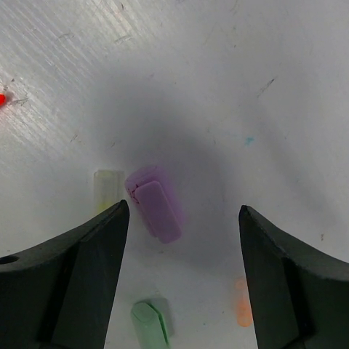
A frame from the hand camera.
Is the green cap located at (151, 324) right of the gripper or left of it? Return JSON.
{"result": "left"}
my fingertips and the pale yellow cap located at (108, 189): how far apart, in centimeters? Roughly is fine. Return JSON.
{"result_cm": 5}
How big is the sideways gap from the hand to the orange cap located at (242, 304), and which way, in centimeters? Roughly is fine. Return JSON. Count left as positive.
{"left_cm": -4}
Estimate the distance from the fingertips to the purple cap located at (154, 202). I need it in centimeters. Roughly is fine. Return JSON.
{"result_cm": 2}
